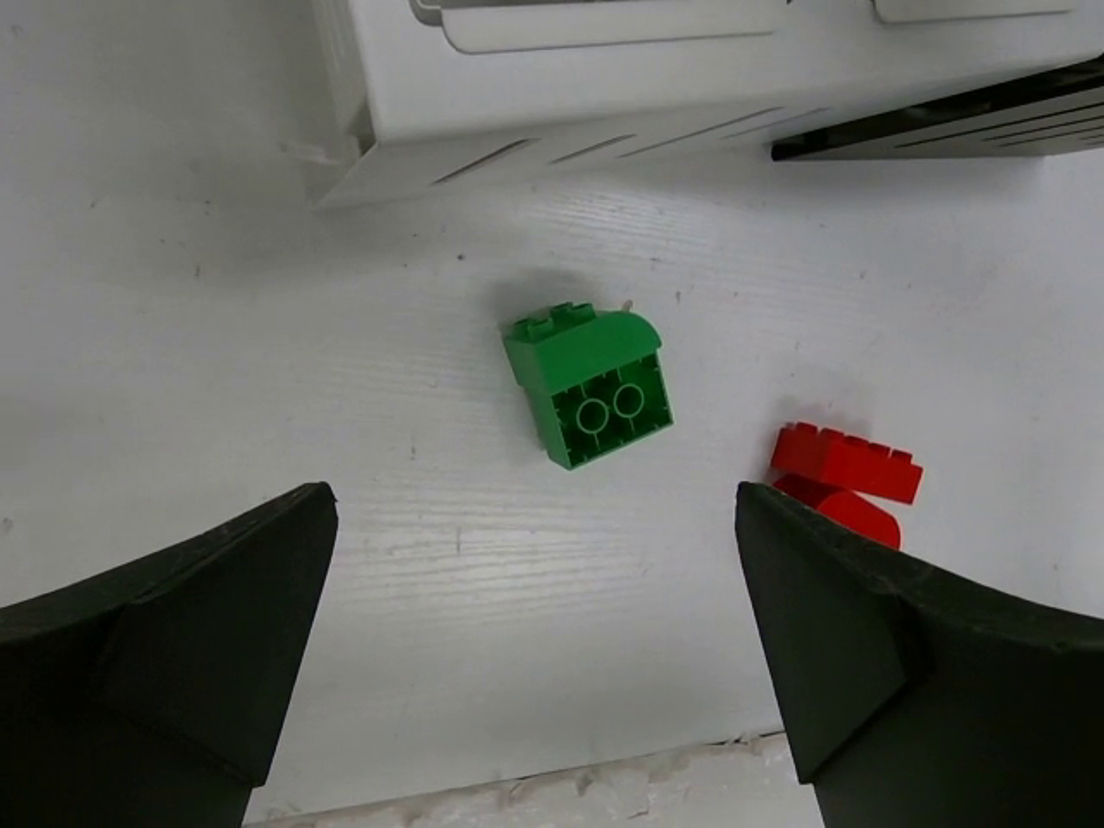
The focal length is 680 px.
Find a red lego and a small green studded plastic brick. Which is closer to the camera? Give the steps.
Red lego: pixel (821, 456), depth ~ 29.3 cm
Small green studded plastic brick: pixel (583, 363), depth ~ 23.5 cm
Comparison: 23.5 < 29.3
Closer: small green studded plastic brick
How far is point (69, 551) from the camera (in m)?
0.21
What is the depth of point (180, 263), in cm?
20.6
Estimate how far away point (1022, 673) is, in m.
0.06
